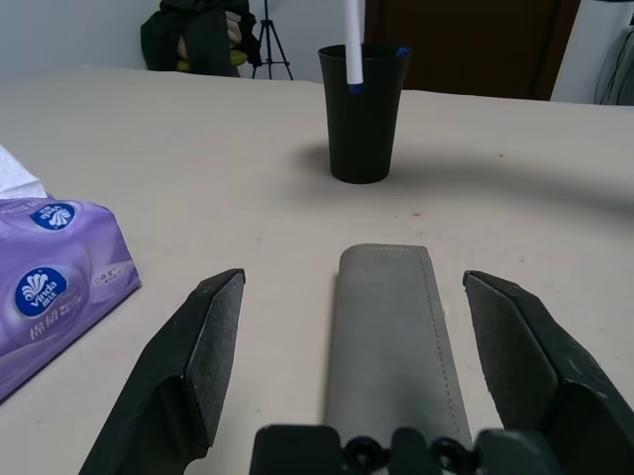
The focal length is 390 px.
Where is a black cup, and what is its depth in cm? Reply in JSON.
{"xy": [362, 118], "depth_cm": 33.9}
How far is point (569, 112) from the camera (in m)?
0.545
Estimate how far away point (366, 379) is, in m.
0.167
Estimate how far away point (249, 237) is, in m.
0.310
